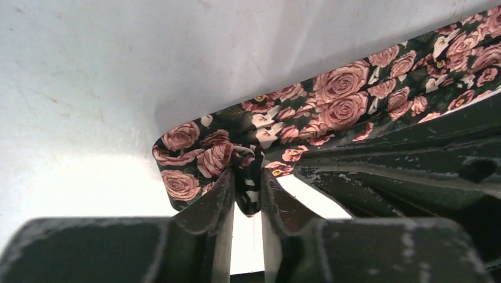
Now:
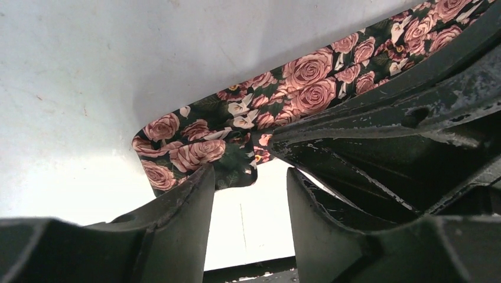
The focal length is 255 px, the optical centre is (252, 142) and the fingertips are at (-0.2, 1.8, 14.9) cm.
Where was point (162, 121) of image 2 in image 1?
[182, 130]
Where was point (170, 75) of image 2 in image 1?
[194, 81]
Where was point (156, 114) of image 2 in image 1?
[176, 122]
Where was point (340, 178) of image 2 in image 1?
[370, 211]
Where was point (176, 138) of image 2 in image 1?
[194, 148]
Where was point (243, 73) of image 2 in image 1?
[271, 83]
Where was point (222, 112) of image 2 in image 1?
[245, 123]
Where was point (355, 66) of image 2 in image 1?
[390, 80]
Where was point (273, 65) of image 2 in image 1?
[305, 76]
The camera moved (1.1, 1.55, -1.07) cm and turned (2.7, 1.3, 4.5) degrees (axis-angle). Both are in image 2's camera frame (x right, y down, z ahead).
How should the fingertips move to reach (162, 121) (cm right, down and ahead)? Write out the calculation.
Same point in image 1: (182, 130)
Lens distortion: small
Corrected for the turn = (182, 130) rotated by (-2.7, -1.3, -4.5) degrees = (176, 148)
Shift in y = 148 - 121 = 27 px
Pixels from centre = 148 - 142 = 6 px
Depth = (focal length * move down - pixels from centre * move ahead) / shift = (255 * 1.55 - 6 * (-1.07)) / 27 = (395.25 - (-6.42)) / 27 = 401.67 / 27 = 14.9 cm
Right of the camera = (x - centre x) * depth / focal length = (162 - 252) * 14.9 / 255 = -5.3 cm
Down from the camera = (y - centre y) * depth / focal length = (121 - 142) * 14.9 / 255 = -1.2 cm
Offset = (right, down, depth) - fingertips = (-5.3, -1.2, 14.9) - (-0.2, 1.8, 14.9) = (-5.1, -3.0, 0.0) cm
If I closed now, would that point be between the fingertips? no
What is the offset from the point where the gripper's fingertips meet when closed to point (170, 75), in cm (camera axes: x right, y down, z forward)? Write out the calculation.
Same point in image 1: (194, 81)
Lens distortion: small
Corrected for the turn = (194, 81) rotated by (-2.7, -1.3, -4.5) degrees = (184, 98)
Shift in y = 98 - 75 = 23 px
Pixels from centre = 98 - 142 = -44 px
Depth = (focal length * move down - pixels from centre * move ahead) / shift = (255 * 1.55 - (-44) * (-1.07)) / 23 = (395.25 - 47.08) / 23 = 348.17 / 23 = 15.1 cm
Right of the camera = (x - centre x) * depth / focal length = (170 - 252) * 15.1 / 255 = -4.9 cm
Down from the camera = (y - centre y) * depth / focal length = (75 - 142) * 15.1 / 255 = -4.0 cm
Offset = (right, down, depth) - fingertips = (-4.9, -4.0, 15.1) - (-0.2, 1.8, 14.9) = (-4.7, -5.8, 0.2) cm
If I closed now, would that point be between the fingertips? no
